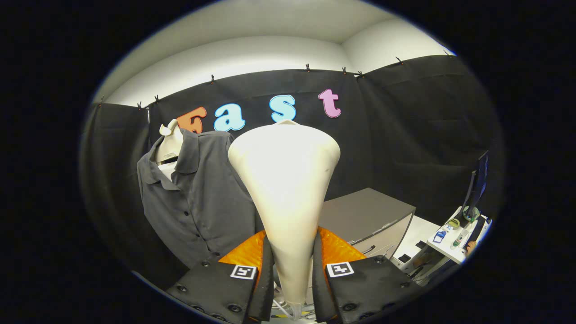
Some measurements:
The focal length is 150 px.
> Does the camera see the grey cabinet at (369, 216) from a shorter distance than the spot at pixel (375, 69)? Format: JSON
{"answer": true}
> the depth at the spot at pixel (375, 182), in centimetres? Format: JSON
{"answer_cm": 120.8}
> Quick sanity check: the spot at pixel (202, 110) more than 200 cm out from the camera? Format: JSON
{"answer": false}
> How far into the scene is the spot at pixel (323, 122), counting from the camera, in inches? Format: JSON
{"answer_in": 43.3}
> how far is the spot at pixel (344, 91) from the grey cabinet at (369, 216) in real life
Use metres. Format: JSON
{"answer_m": 1.207}
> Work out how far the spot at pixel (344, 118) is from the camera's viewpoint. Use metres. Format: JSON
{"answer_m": 1.127}
